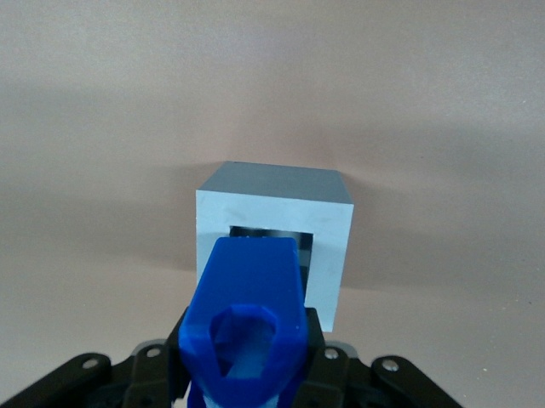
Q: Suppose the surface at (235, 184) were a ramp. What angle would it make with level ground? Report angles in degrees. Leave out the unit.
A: 90
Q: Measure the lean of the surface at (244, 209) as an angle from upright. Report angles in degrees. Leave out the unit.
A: 89
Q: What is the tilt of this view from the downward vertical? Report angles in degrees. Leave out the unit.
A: 19
